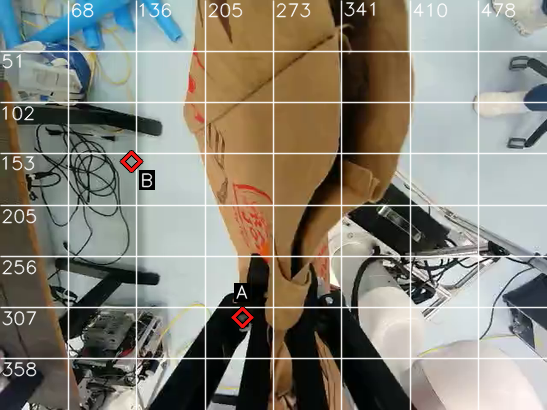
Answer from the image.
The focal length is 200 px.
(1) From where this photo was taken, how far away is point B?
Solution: 1.014 metres
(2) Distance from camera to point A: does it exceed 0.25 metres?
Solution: no
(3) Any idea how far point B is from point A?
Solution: 1.200 metres
